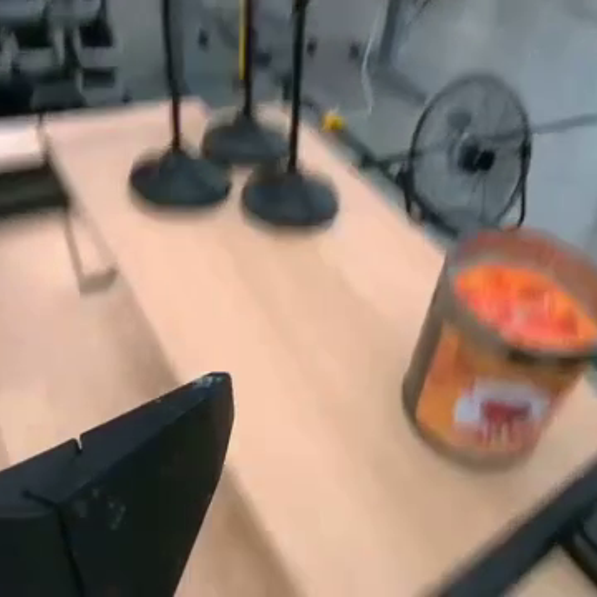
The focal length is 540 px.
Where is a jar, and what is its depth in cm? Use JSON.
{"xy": [504, 365], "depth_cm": 21.1}
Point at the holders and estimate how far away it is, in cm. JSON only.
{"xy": [287, 198], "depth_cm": 36.8}
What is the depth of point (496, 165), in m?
1.95
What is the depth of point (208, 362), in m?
0.28
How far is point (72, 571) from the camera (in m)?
0.06
